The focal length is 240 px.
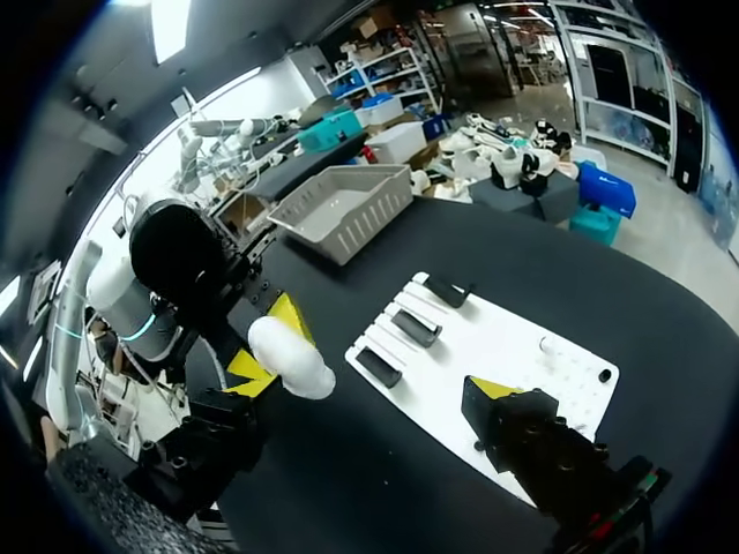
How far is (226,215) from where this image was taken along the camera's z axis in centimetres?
284.9

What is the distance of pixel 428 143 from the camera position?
5.133 feet

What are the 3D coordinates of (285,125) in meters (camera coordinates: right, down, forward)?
(-0.527, -0.978, 1.135)

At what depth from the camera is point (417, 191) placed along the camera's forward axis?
890mm

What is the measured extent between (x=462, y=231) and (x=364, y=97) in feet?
14.41

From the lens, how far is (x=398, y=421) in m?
0.23

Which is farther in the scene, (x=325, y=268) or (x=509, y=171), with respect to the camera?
(x=509, y=171)

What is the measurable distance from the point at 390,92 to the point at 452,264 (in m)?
3.92

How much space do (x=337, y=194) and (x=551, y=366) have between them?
0.68 meters

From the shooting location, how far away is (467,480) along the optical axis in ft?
0.54

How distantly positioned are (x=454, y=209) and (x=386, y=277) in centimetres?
18.7

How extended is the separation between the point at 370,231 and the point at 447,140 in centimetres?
107.2

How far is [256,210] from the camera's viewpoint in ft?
9.73

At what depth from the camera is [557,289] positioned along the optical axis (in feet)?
0.79

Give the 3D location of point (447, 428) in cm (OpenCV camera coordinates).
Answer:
(7.1, 13.5, 20.2)

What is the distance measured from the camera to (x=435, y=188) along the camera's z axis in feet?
2.74

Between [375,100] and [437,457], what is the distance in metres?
2.83

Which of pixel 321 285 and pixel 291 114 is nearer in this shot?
pixel 321 285

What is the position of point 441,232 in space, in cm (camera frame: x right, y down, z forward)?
(11.3, -9.6, 39.1)

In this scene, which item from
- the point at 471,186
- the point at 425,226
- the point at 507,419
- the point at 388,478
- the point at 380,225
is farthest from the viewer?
the point at 471,186

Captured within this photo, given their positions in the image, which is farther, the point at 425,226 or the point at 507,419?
the point at 425,226

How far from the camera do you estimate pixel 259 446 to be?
0.07 meters

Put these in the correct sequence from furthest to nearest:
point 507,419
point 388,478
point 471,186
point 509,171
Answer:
point 471,186 → point 509,171 → point 388,478 → point 507,419
